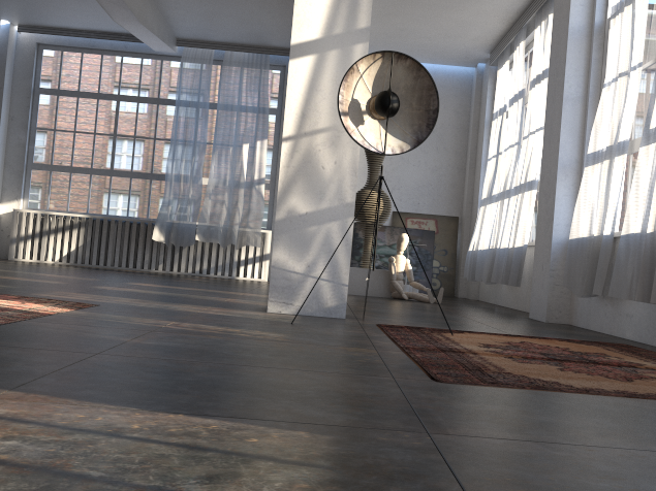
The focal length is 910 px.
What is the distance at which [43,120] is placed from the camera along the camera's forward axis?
15.7 meters

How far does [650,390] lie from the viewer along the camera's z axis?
3654mm

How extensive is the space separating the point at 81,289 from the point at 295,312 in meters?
2.15

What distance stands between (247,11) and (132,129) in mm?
3508

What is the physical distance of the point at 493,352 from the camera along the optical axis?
4849 millimetres

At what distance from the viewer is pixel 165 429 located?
2.09 m

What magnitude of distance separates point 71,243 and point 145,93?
2.85 m

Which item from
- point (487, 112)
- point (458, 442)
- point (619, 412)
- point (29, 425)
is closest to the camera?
point (29, 425)

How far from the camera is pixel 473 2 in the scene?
11.9 metres

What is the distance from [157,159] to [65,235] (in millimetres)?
1997

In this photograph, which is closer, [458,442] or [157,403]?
[458,442]

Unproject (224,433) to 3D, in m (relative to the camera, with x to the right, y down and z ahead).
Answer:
(-0.23, 0.43, 2.10)

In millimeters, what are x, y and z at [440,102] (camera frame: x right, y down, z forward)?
(1955, -2486, 15828)

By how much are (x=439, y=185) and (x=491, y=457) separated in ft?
45.6

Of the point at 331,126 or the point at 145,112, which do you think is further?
the point at 145,112

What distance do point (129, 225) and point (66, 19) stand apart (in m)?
3.49

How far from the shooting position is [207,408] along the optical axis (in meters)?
2.41

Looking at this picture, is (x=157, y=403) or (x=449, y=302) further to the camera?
(x=449, y=302)

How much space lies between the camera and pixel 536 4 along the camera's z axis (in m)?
11.4

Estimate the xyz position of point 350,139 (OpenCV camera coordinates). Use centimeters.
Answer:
(17, -80, 686)

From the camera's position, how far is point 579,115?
29.4 ft

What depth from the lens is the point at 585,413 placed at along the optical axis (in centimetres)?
290

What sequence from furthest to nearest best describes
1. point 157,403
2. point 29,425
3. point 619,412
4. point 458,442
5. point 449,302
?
point 449,302
point 619,412
point 157,403
point 458,442
point 29,425
